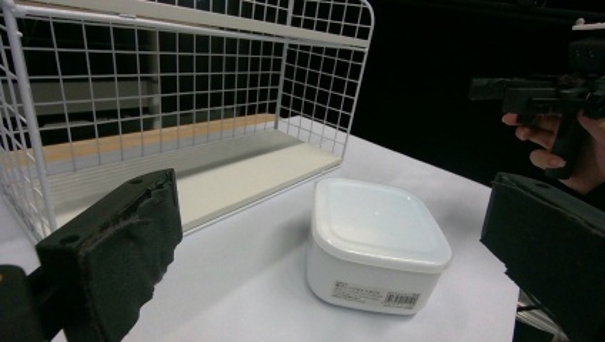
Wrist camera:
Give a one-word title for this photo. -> Tabletop
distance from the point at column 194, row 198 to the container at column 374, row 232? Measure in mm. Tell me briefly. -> I get 198 mm.
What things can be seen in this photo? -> A white lidded box, a white wire rack, a white table, black gripper jaws and a hand holding a black device are in view.
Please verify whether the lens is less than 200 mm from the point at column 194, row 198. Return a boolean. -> false
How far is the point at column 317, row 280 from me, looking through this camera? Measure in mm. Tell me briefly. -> 245 mm.
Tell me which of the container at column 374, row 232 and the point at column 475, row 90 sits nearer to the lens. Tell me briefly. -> Looks like the container at column 374, row 232.
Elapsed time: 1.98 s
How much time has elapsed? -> The elapsed time is 1.98 s.
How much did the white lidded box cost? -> Can't tell from the photo.
